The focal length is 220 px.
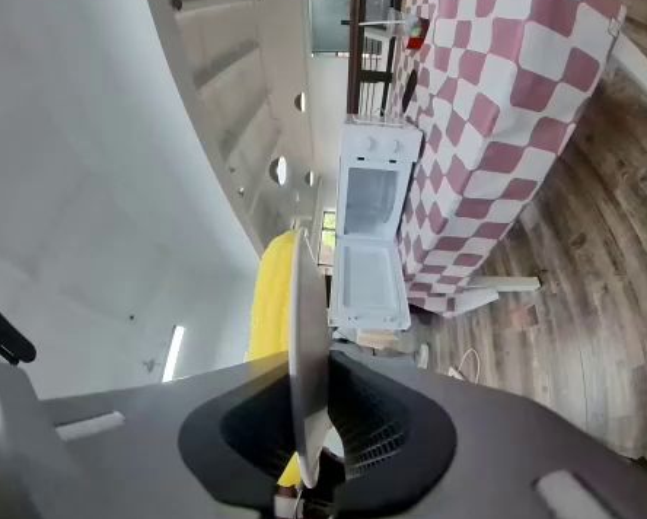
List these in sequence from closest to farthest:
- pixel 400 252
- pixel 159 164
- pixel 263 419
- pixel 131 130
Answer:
pixel 263 419, pixel 400 252, pixel 131 130, pixel 159 164

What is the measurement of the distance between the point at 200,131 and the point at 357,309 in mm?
1771

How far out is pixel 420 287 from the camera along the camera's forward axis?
0.811 metres

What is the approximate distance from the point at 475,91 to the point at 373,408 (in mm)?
503

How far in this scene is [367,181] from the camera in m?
0.755

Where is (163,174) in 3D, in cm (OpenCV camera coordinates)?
(-155.2, -79.7, 175.7)

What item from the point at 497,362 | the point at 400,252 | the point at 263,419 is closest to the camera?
the point at 263,419

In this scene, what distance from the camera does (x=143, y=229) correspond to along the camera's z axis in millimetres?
2547

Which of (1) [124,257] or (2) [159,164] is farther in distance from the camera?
(1) [124,257]

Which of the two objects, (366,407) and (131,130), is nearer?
(366,407)

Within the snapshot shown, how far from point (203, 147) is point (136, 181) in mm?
1035

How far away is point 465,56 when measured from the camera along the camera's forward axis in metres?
0.290

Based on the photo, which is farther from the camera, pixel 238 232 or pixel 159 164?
pixel 238 232

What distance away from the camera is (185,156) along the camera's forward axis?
159.6 cm

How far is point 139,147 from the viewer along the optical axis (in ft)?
4.818

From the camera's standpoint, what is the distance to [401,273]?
75.6 centimetres

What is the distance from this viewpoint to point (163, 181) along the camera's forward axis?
1834 mm

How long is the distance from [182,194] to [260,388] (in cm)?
251.9

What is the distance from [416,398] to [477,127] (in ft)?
1.507

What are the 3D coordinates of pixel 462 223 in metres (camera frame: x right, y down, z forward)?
(0.347, -0.084, 0.489)

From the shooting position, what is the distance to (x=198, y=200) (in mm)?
2079

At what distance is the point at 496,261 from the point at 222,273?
364.3cm

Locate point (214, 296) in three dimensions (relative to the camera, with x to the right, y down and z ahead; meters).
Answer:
(-1.721, 0.612, 3.301)
